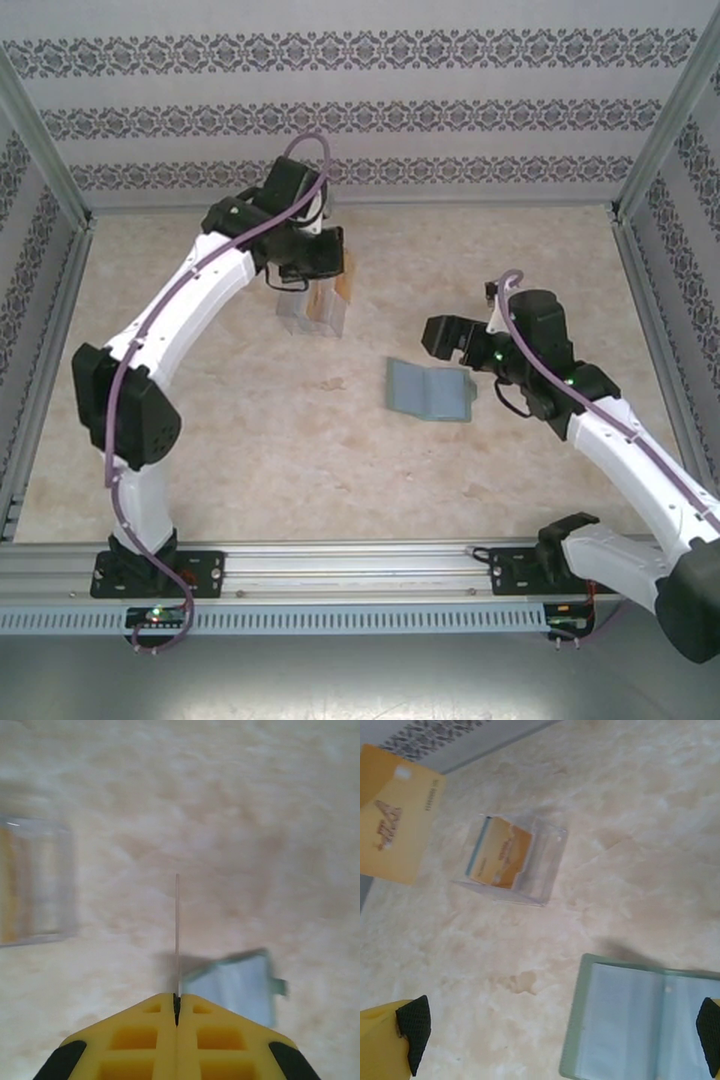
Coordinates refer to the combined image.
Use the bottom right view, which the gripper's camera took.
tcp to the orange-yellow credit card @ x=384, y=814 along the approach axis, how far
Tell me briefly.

13.9 centimeters from the fingertips.

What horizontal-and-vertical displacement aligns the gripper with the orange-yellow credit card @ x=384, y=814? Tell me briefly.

12.1 centimeters to the left and 4.0 centimeters up, then it's aligned.

